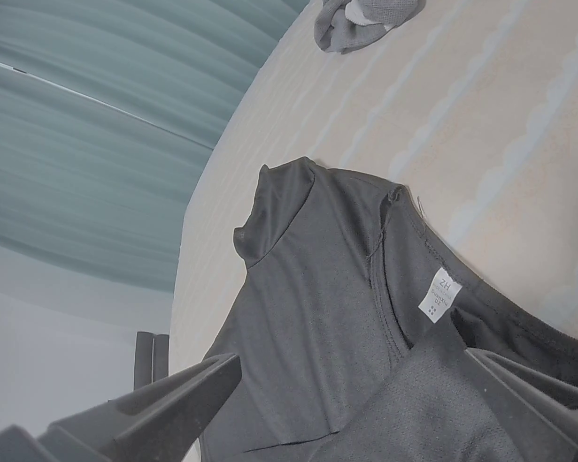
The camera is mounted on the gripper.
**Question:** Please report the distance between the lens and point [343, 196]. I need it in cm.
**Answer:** 22.6 cm

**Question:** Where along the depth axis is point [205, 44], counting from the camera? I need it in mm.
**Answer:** 1200 mm

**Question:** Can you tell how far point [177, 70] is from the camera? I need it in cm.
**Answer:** 126.4 cm

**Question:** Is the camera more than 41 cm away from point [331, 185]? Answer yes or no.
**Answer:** no

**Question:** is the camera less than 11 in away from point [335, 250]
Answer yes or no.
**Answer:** yes

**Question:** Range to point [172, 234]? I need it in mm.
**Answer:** 2064 mm

